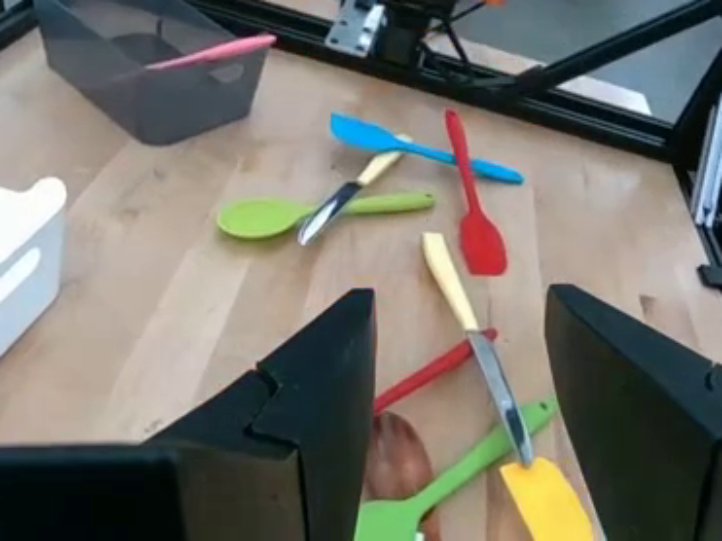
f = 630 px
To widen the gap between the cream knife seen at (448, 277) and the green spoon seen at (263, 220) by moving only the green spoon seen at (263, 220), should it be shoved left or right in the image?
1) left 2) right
1) left
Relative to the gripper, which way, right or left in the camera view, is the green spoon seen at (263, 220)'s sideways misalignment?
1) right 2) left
2) left
